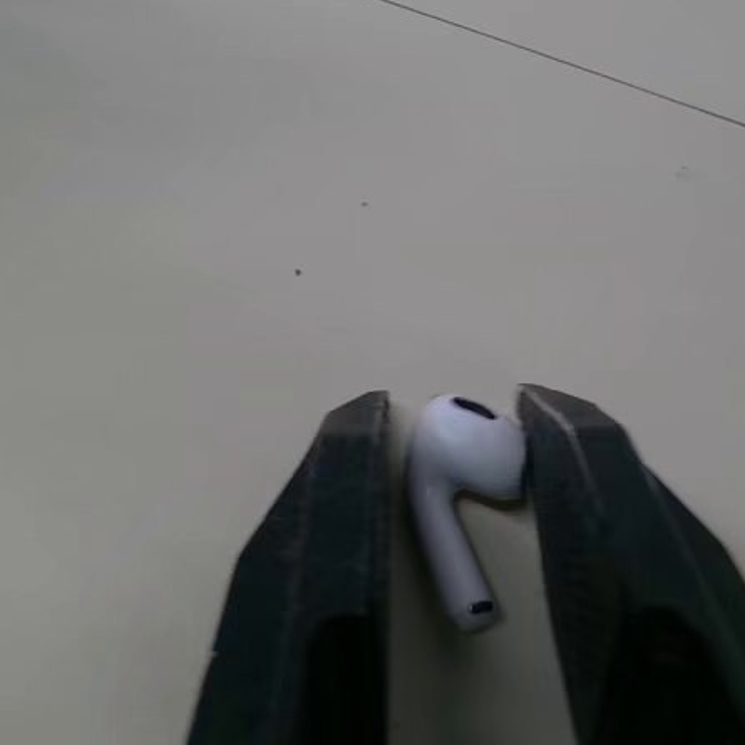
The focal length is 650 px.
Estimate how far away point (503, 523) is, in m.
0.096
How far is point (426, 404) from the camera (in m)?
0.100
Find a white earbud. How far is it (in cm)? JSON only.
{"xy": [464, 472], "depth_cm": 9.2}
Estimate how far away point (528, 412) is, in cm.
9.3
